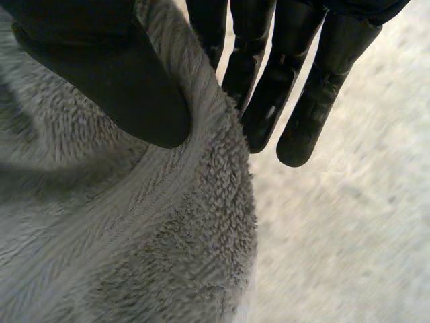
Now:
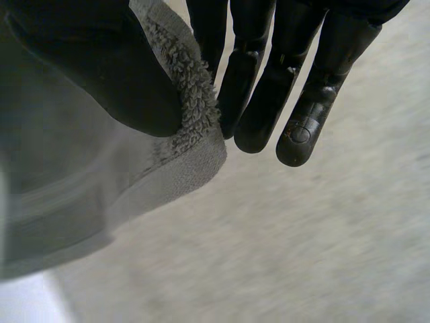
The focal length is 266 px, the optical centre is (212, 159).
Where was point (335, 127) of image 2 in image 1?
[393, 135]
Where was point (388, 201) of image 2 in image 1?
out of view
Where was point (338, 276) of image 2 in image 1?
out of view
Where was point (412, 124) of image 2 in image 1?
out of view
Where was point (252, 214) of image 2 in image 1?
[347, 259]
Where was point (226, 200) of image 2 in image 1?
[311, 253]
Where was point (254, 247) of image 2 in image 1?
[367, 299]
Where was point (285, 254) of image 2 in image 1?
[407, 297]
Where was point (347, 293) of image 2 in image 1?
out of view
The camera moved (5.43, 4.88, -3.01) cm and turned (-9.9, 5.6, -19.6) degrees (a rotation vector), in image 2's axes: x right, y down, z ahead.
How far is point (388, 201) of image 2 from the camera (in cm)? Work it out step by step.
Match in image 1: out of view, so can't triangulate
Depth by eye ~ 58.7 cm
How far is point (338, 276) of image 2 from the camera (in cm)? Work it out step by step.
Match in image 1: out of view, so can't triangulate
Depth by eye ~ 56.1 cm
